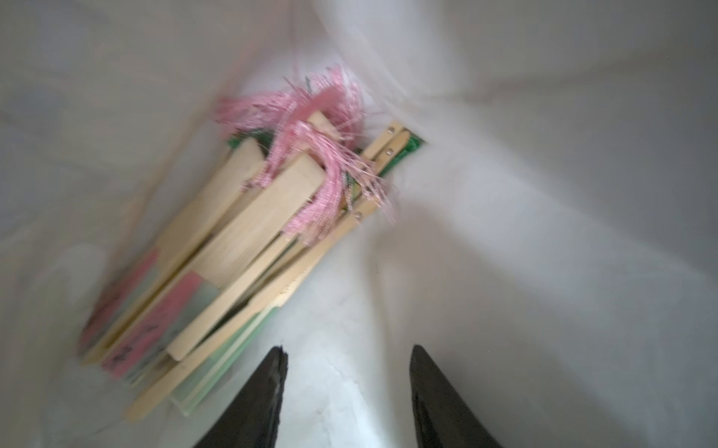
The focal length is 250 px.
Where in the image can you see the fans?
(241, 240)

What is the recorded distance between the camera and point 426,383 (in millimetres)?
77

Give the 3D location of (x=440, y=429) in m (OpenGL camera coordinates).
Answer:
(0.024, -0.053, -0.067)

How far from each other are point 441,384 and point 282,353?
5.6 cm

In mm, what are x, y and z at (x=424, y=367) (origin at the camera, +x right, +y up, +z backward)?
(24, -45, -82)

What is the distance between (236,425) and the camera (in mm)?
61

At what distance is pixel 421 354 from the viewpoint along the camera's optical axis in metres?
0.088

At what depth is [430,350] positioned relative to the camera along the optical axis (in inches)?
5.07

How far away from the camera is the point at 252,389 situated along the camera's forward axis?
0.073m

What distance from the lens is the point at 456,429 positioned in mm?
60

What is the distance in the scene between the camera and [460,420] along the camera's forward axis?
0.062 metres

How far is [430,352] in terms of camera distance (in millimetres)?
129

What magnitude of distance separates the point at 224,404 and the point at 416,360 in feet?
0.512
